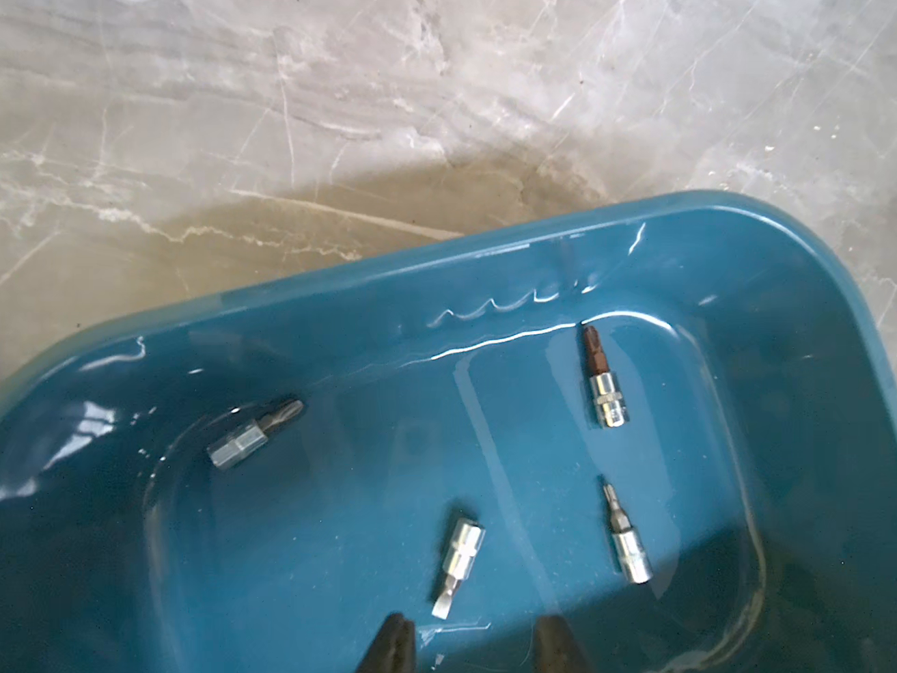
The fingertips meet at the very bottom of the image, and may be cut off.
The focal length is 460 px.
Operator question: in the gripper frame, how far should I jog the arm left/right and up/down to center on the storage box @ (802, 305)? 105 millimeters to the right, then 43 millimeters up
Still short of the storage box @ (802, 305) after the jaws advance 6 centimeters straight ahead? Yes
